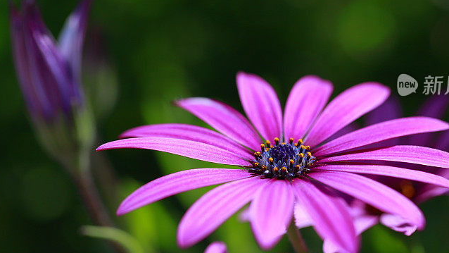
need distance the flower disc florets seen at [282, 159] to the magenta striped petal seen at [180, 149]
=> 2.3 centimeters
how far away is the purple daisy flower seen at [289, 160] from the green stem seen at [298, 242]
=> 1.7 centimeters
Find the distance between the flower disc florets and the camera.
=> 16.7 centimeters
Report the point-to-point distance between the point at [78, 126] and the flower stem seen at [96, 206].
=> 1.9 centimeters
